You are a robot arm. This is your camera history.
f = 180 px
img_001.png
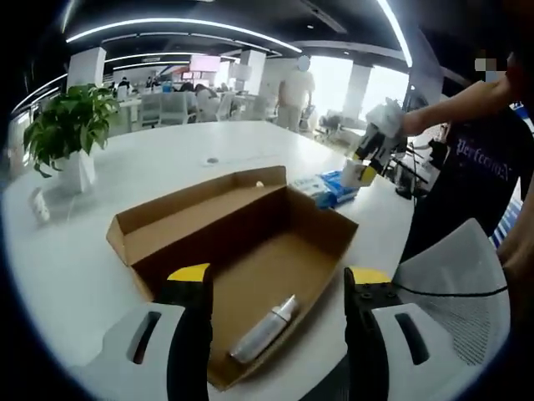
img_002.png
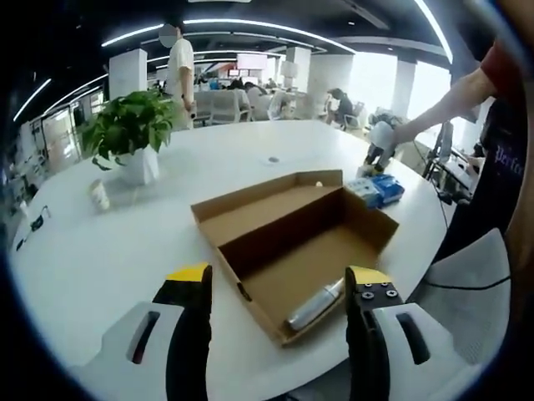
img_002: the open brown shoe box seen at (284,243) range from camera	31.9 cm.
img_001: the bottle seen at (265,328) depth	16.2 cm.
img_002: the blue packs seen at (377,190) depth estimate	43.2 cm.
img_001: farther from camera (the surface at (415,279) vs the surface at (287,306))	The surface at (415,279).
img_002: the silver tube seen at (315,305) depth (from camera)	21.6 cm.
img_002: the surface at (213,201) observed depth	36.2 cm.
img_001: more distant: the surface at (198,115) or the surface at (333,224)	The surface at (198,115).
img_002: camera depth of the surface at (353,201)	35.4 cm.
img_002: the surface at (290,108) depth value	327.7 cm.
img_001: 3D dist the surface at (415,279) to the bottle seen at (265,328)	28.8 cm.
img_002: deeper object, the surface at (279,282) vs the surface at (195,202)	The surface at (195,202).
